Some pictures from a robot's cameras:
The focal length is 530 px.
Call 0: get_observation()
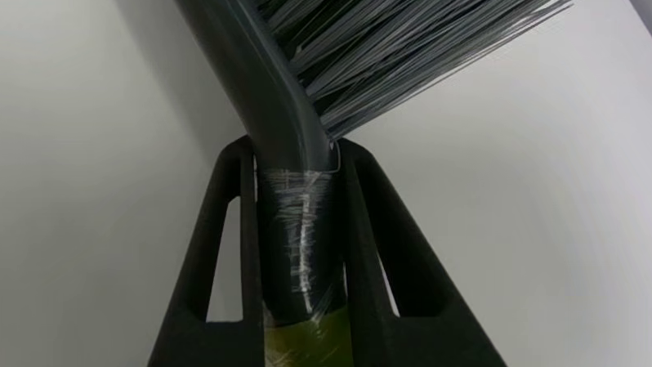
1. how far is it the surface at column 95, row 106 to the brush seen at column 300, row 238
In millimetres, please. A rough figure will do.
75 millimeters
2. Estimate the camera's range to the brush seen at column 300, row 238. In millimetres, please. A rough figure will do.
107 millimeters
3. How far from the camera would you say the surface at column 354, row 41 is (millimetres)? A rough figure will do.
116 millimeters
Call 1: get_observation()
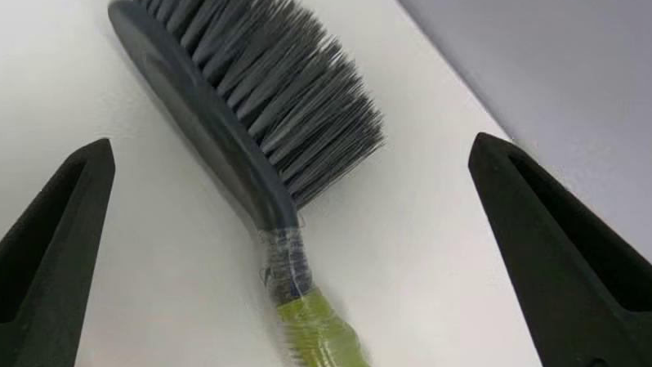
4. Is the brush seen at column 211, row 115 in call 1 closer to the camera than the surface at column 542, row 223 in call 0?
No
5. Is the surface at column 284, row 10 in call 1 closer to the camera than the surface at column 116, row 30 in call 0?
No
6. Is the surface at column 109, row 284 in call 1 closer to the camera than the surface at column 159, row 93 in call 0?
No
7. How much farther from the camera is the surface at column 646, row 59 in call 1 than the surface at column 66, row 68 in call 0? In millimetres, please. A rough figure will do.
102 millimeters
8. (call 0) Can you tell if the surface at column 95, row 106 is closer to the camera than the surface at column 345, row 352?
No
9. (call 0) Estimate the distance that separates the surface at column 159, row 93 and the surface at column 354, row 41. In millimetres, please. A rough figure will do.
63 millimeters
